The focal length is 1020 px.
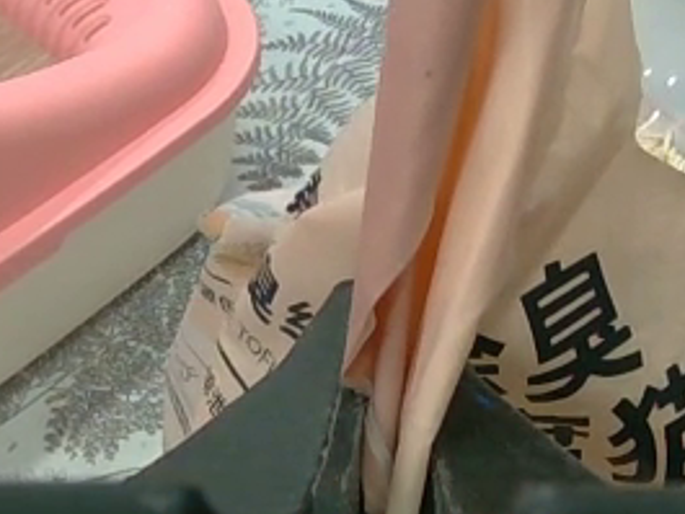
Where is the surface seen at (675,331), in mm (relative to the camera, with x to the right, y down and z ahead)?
(56, 12, 167)

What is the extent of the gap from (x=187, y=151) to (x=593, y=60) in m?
0.289

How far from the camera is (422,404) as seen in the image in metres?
0.094

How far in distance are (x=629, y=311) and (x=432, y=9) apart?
88 millimetres

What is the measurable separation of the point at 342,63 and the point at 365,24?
0.034 m

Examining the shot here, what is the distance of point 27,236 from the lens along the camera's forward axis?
1.123 ft

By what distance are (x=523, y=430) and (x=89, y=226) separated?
294 mm

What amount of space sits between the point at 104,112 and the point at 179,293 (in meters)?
0.098

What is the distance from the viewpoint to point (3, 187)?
1.111 ft

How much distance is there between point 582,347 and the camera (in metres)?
0.161

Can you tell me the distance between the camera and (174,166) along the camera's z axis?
0.387 meters

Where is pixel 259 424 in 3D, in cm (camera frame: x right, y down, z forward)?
(-0.7, 1.5, 9.5)

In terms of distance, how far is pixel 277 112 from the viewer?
497 millimetres

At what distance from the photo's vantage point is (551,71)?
3.67 inches

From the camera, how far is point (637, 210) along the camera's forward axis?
0.532ft

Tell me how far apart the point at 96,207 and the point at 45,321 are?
0.059 m

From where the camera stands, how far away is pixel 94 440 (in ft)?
1.269

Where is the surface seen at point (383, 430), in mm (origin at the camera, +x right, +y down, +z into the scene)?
(4, 16, 97)
